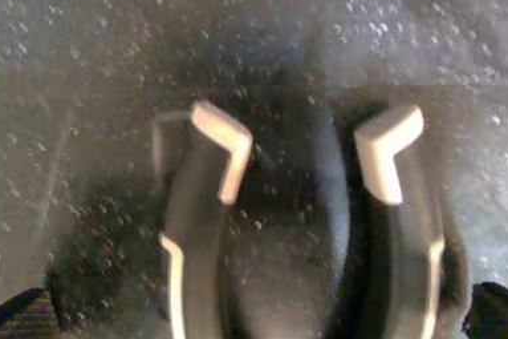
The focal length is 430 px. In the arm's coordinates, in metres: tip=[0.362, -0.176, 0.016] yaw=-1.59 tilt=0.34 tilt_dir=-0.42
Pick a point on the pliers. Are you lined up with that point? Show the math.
Pliers: at (202, 221)
Where the gripper would land: (252, 309)
Offset right in the image ≈ -0.010 m
Offset up in the image ≈ 0.026 m
Image right, in the arm's axes = (cos(yaw), sin(yaw)) = (cos(-1.59), sin(-1.59)) = (-0.019, -1.000)
Image up, in the arm's axes = (-sin(yaw), cos(yaw)) = (1.000, -0.019)
Move = offset right × image right + offset up × image up = -0.010 × (-0.019, -1.000) + 0.026 × (1.000, -0.019) = (0.026, 0.010) m
Target = tip + move = (0.362, -0.176) + (0.026, 0.010) = (0.388, -0.166) m
Length of the move = √(0.026² + 0.010²) = 0.028 m
Lined up (within 0.02 m)? 0.028 ≥ 0.02, so no
